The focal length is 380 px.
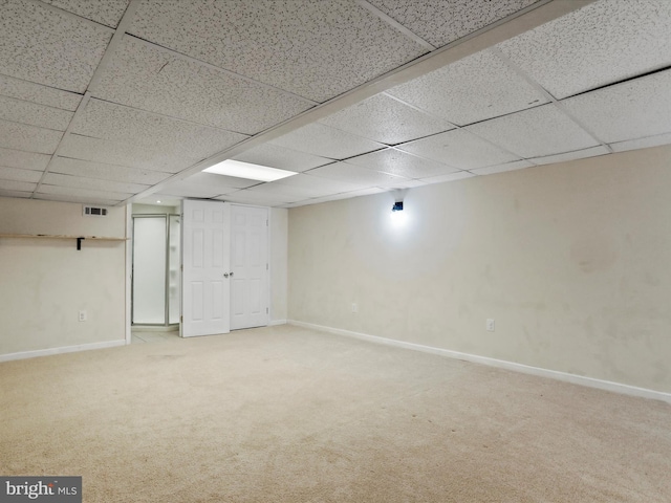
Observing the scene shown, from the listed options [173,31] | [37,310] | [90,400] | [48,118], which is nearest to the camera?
[173,31]

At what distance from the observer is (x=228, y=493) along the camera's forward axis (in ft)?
6.37

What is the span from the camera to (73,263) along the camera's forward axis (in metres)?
5.15

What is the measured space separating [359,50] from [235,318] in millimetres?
5653

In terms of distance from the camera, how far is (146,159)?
317 cm

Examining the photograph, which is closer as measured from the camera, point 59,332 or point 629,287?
point 629,287

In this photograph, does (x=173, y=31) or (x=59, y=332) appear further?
(x=59, y=332)

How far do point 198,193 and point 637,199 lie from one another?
5190mm

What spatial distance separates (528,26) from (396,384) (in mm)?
3117

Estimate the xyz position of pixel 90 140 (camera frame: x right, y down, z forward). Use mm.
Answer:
(-1729, -781, 2666)

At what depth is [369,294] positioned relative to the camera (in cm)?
565

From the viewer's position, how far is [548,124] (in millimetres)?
2691

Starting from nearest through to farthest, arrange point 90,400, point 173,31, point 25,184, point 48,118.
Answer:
point 173,31 → point 48,118 → point 90,400 → point 25,184

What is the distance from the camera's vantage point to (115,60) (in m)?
1.61

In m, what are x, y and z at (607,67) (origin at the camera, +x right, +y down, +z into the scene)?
(1.35, -0.91, 1.88)

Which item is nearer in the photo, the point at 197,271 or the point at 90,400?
the point at 90,400

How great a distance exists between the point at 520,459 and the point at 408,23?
2.43m

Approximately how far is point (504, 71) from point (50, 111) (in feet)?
8.14

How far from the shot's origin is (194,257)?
6.04 meters

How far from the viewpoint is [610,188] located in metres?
3.49

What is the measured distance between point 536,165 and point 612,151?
648 mm

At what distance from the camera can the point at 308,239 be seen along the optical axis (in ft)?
22.1

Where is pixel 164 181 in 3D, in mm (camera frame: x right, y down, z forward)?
(-1816, -739, 4000)
